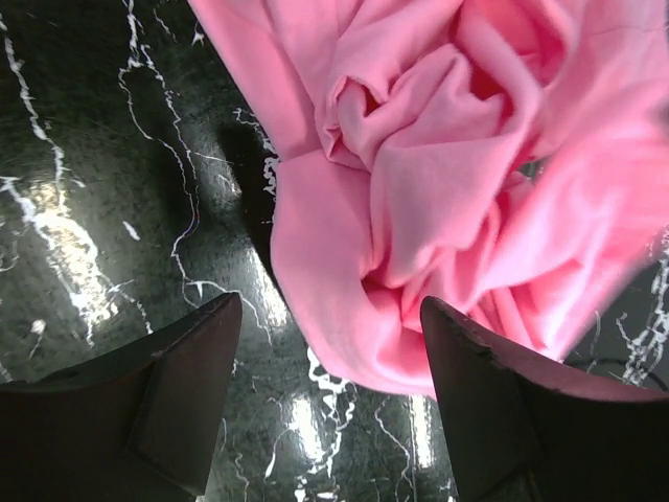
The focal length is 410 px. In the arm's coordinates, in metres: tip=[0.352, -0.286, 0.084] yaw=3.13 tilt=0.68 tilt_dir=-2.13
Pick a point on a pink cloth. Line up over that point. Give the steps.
Pink cloth: at (402, 110)
Spot straight below the gripper: (310, 286)
Gap right in the picture ≈ 0.029 m
Gap up in the picture ≈ 0.069 m
Picture right, in the arm's axes = (cos(yaw), sin(yaw)) = (cos(3.13), sin(3.13)) = (-1.000, 0.012)
Picture up, in the arm's axes = (-sin(yaw), cos(yaw)) = (-0.012, -1.000)
Move = gap right × picture right + gap up × picture up = 0.029 × (-1.000, 0.012) + 0.069 × (-0.012, -1.000) = (-0.030, -0.069) m
New position = tip + move = (0.352, -0.286) + (-0.030, -0.069) = (0.322, -0.355) m
Distance to move = √((-0.030)² + (-0.069)²) = 0.075 m
Lined up to begin with (within 0.02 m)? 0.075 ≥ 0.02, so no
